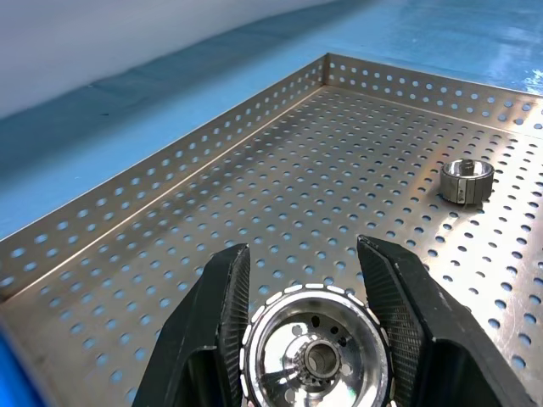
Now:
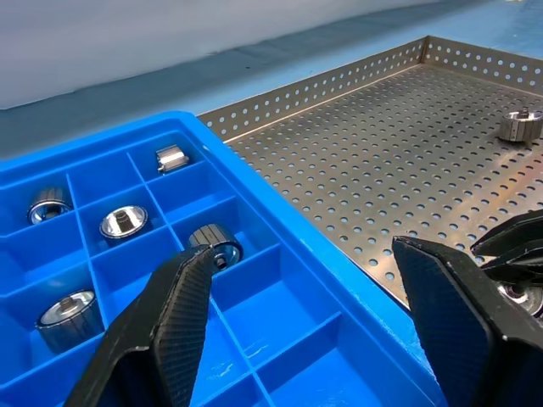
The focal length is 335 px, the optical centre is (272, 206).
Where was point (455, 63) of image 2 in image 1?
[363, 84]
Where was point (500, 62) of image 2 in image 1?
[414, 83]
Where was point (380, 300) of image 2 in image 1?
out of view
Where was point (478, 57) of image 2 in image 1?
[388, 77]
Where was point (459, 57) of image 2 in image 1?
[367, 77]
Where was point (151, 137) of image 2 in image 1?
out of view
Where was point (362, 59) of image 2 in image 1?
[253, 97]
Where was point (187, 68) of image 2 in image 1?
[16, 124]
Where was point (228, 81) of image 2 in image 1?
[77, 142]
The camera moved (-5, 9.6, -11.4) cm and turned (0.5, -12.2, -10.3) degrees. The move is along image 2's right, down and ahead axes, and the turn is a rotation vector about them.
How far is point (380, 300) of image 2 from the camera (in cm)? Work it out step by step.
In image 1: out of view, so can't triangulate
Depth by eye ≈ 14.9 cm
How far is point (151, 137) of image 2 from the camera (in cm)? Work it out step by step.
In image 1: out of view, so can't triangulate
Depth by eye ≈ 29.8 cm
